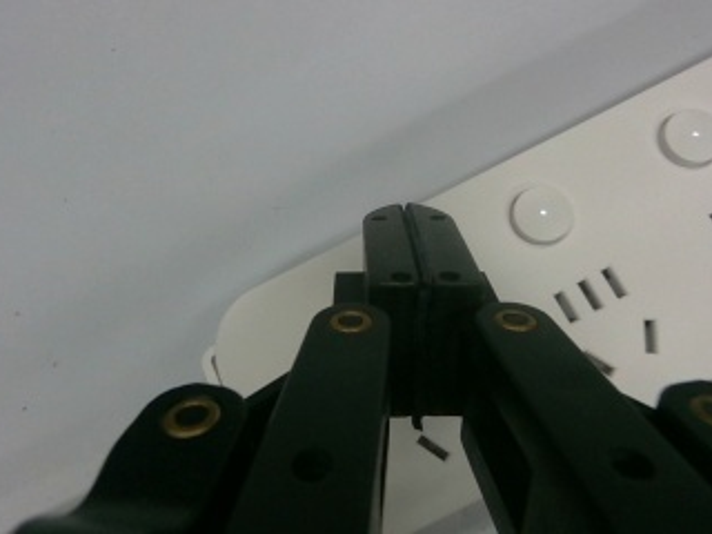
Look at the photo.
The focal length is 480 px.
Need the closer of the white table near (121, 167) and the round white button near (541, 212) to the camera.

the round white button

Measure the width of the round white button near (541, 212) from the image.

about 1.5 centimetres

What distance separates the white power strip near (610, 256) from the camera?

about 11.6 centimetres

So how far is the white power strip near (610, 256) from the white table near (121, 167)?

about 16.0 centimetres

